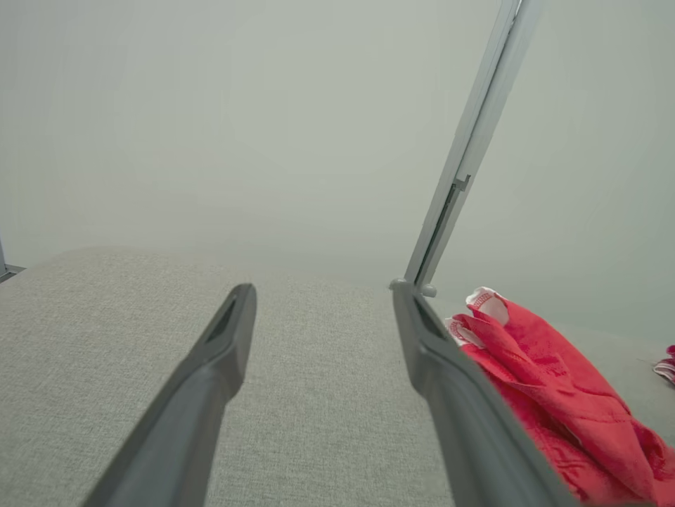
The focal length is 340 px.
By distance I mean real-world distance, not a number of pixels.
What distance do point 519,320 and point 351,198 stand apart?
1.634ft

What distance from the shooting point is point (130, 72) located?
63.7 centimetres

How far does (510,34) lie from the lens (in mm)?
632

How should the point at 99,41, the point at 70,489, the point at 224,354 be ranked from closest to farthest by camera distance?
the point at 224,354 → the point at 70,489 → the point at 99,41

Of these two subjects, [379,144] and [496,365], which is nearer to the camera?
[496,365]

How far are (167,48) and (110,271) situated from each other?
463 millimetres

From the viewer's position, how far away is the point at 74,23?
1.971 feet

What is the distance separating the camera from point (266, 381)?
0.269 metres

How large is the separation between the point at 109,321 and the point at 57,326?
0.039 meters

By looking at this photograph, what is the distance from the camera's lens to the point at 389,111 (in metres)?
0.678

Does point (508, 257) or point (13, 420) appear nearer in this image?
point (13, 420)

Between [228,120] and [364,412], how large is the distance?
2.004ft

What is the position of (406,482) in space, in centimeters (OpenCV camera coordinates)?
(4.5, 14.9, 21.7)

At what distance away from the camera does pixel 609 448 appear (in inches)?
8.56

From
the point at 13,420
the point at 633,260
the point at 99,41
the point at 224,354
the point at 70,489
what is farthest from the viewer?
the point at 633,260

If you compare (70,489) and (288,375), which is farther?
(288,375)

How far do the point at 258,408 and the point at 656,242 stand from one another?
975mm

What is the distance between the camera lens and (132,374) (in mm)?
250

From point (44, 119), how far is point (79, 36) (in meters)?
0.179

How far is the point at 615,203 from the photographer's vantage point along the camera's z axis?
75.2 cm

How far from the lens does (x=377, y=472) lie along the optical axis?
0.718 feet

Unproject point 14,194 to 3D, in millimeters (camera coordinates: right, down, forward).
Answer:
(-710, -130, 728)

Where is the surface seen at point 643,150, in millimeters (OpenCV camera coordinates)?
(630, -213, 706)
